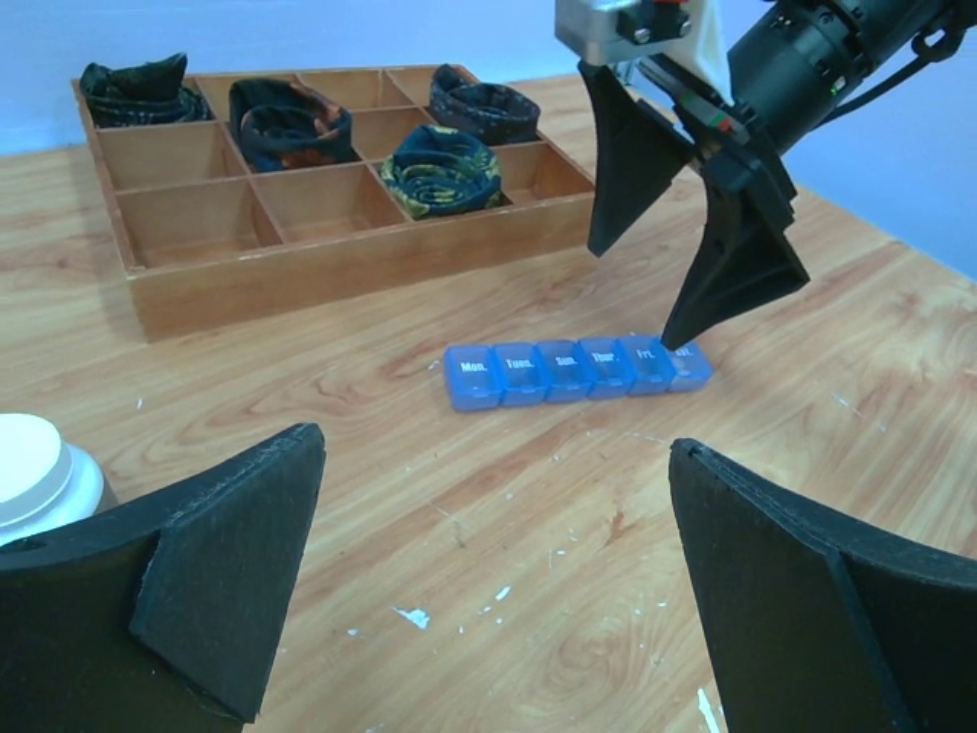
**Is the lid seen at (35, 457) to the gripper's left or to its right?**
Left.

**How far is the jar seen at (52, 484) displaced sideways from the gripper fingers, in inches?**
Left by 5.9 inches.

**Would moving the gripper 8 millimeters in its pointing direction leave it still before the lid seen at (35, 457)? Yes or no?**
Yes.

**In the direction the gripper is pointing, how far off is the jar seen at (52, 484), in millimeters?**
13 millimeters.

